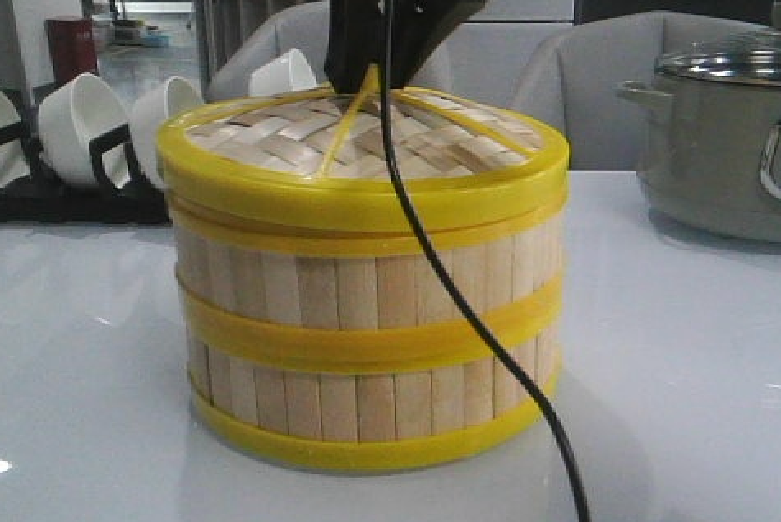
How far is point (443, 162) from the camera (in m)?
0.379
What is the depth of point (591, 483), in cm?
39.7
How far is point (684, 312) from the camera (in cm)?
58.4
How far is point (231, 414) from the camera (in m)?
0.415
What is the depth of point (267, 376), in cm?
39.2
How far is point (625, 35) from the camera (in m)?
1.109
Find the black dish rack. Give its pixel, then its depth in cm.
(150, 206), 75.9 cm
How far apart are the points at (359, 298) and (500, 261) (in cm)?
7.0
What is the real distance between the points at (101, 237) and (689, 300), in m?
0.527
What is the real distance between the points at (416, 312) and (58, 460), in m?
0.207
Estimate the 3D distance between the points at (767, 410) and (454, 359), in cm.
19.6
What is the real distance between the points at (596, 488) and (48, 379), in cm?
33.6
